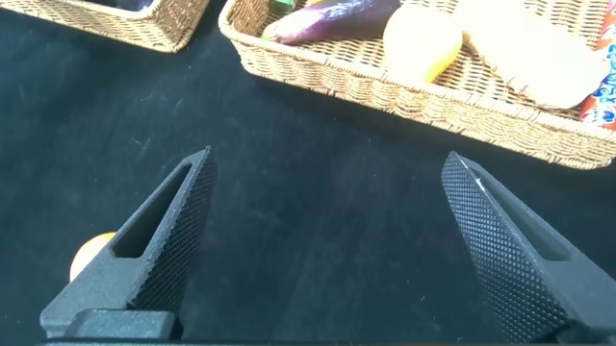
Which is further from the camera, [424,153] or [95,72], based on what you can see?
[95,72]

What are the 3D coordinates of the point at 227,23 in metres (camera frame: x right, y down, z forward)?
(-0.083, -0.162, 0.329)

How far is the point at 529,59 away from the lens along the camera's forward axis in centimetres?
28.2

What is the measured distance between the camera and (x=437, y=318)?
278 mm

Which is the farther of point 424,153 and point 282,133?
point 282,133

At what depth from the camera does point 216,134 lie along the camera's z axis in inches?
14.66

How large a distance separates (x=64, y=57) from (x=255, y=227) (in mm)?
403

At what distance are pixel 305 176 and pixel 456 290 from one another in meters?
0.181

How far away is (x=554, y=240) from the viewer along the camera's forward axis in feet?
0.265

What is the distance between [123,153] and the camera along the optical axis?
39.0 cm

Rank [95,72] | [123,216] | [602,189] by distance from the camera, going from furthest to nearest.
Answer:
[95,72]
[123,216]
[602,189]

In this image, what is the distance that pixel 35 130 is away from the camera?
0.428 meters

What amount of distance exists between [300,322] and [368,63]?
28.5 centimetres

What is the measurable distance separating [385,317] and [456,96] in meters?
0.206

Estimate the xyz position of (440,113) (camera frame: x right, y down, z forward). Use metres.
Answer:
(0.130, -0.060, 0.300)

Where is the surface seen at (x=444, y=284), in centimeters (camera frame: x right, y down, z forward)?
(12.7, 10.0, 28.5)

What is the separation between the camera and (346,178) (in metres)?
0.329

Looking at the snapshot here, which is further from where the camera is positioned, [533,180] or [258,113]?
[258,113]

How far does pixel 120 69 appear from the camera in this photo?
42.9 cm

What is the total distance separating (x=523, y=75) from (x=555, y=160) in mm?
87

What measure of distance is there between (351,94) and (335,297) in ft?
0.682

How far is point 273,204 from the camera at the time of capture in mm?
335

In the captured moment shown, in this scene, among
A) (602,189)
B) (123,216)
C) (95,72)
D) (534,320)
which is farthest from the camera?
(95,72)
